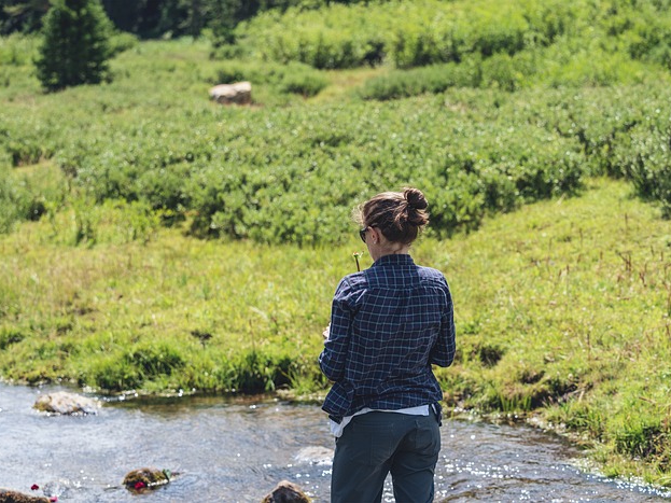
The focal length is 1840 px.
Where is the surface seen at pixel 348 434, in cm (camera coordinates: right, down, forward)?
(6, 84, 841)

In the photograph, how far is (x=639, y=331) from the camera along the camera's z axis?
17638 mm

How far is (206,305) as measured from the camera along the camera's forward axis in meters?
22.4

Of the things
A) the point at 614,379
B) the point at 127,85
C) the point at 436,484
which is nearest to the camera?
the point at 436,484

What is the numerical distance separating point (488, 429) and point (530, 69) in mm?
32891

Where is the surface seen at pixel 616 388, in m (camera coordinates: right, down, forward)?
(2.43, 1.18, 15.91)

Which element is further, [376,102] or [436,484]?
[376,102]

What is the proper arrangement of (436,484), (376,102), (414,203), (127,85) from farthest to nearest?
1. (127,85)
2. (376,102)
3. (436,484)
4. (414,203)

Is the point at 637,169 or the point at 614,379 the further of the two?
the point at 637,169

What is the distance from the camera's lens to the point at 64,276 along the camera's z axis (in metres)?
24.5

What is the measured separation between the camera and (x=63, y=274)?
2464cm

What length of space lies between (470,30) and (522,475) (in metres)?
43.6

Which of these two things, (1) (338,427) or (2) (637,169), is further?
(2) (637,169)

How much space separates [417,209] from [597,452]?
21.3ft

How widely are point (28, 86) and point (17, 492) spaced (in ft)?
172

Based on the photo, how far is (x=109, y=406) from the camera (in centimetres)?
1846

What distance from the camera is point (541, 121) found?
33309 mm

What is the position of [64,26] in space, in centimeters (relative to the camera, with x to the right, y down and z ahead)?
(-901, -747, 6116)

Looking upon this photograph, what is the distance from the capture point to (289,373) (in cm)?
1922

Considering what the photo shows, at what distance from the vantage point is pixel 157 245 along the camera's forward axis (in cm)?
2753

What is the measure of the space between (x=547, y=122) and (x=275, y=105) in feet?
56.7

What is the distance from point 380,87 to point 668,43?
7572 mm

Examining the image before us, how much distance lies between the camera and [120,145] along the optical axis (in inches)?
1394
